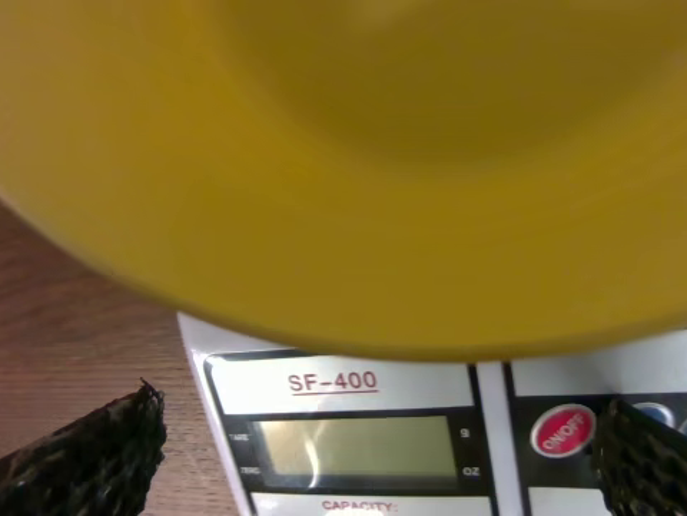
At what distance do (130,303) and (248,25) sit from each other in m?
0.107

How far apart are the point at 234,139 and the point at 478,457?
3.38 inches

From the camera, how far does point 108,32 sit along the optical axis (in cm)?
6.7

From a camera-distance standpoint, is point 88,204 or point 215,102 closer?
point 88,204

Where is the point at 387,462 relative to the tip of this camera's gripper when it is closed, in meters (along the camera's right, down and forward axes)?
(0.003, 0.016, 0.018)

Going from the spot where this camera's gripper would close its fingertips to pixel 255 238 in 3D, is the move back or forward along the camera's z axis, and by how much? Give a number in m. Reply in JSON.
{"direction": "back", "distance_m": 0.044}

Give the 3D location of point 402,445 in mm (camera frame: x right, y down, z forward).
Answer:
(14, 44, 110)

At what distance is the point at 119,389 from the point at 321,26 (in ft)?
0.459

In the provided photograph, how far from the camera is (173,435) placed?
160mm

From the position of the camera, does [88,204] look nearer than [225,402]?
Yes

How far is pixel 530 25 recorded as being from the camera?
0.220ft

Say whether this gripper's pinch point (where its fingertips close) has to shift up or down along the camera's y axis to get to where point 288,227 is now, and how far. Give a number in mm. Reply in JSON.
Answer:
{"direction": "up", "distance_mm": 37}

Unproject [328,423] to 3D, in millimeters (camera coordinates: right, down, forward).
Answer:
(-3, 41, 115)

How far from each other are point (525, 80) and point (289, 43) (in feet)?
0.131

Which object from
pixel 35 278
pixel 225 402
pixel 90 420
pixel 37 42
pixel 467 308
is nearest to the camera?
pixel 467 308

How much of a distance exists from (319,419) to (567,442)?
0.057 m

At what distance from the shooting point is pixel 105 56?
0.212 ft

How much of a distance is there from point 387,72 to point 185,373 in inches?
4.65

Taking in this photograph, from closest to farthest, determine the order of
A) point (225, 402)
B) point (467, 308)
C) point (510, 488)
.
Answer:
point (467, 308)
point (510, 488)
point (225, 402)

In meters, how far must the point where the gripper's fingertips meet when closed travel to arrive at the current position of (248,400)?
0.042

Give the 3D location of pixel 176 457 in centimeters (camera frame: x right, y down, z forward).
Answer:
(-5.5, 6.7, 16.1)

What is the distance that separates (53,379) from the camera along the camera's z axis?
0.576 feet

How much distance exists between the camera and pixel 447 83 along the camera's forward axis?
0.072m

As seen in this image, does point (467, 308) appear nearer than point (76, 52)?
Yes

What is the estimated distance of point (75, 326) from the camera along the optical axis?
16.7cm

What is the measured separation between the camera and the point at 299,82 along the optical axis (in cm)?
8.0

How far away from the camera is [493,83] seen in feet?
0.228
